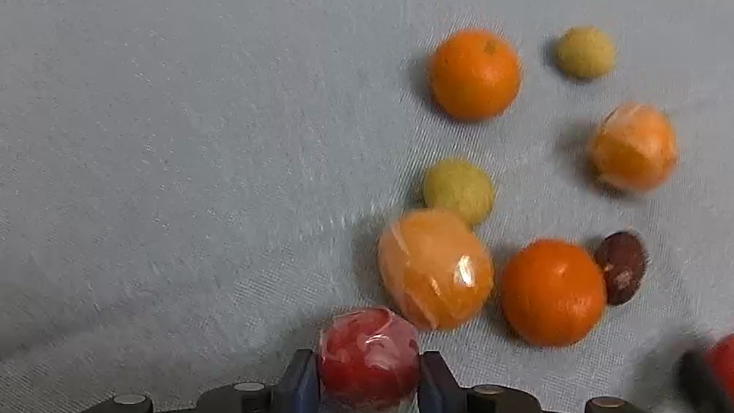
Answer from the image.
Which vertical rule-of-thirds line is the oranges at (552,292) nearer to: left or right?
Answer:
right
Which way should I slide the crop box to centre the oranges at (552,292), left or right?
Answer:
right
